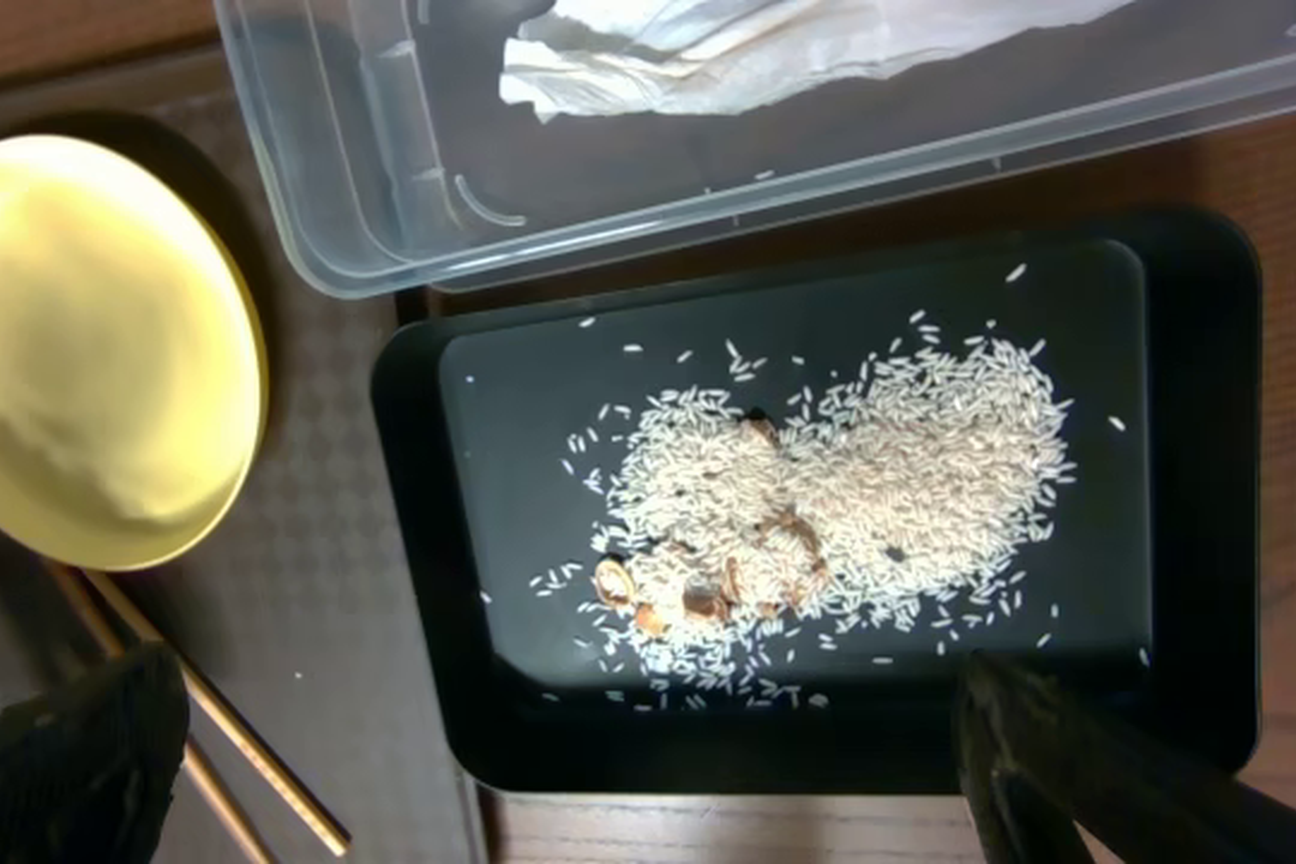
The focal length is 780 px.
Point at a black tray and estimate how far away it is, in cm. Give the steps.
Pixel: (1134, 296)
Endpoints: (409, 551), (1256, 486)
Apparent size = sqrt((1256 - 409)**2 + (551 - 486)**2) = 849 px
True size ~ 27.9 cm
Depth = focal length * true size / apparent size = 780 * 27.9 / 849 = 25.6 cm
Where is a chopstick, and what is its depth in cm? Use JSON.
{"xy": [104, 637], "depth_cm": 38.0}
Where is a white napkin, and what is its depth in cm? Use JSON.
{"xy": [610, 56], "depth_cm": 25.0}
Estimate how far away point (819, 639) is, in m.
0.301
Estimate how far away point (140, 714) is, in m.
0.087
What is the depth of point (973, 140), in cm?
25.0
